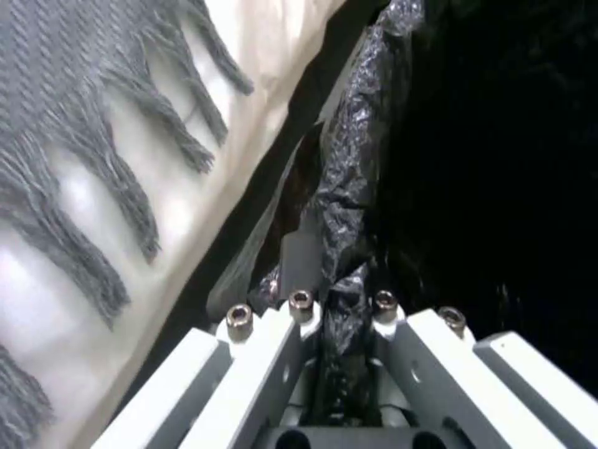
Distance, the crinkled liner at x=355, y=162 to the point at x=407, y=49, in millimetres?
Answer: 49 millimetres
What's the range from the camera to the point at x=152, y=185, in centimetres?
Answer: 21.9 centimetres
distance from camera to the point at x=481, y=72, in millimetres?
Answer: 166 millimetres
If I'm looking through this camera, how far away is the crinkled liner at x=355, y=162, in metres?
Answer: 0.114 metres
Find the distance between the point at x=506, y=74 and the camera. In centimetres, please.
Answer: 16.4 centimetres
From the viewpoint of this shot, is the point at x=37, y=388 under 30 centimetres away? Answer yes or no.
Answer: yes
